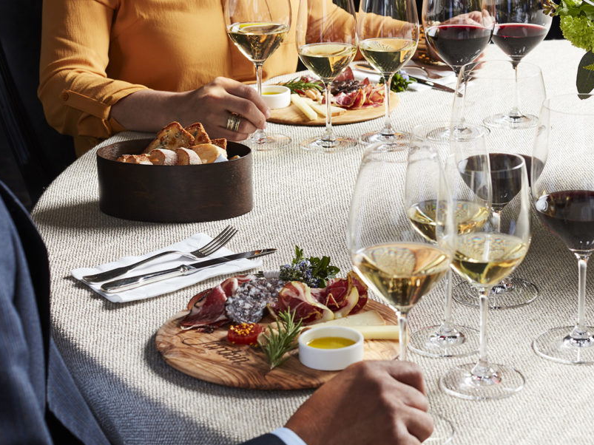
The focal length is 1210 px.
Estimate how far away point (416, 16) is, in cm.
155.2
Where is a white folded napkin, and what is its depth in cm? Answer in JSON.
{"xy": [166, 265], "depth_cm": 122.6}
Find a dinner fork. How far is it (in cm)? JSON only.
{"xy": [191, 255], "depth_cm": 124.1}
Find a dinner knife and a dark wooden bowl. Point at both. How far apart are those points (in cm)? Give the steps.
Dinner knife: pixel (179, 270), depth ~ 121.2 cm
Dark wooden bowl: pixel (174, 186), depth ~ 134.2 cm
Gap in the image plane ~ 9.3 cm
Depth gap = 134.2 - 121.2 = 13.0 cm
Distance = sqrt(gap in the image plane**2 + depth gap**2) = sqrt(9.3**2 + 13.0**2) = 16.0 cm
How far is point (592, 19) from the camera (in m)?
1.336
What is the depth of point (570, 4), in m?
1.351
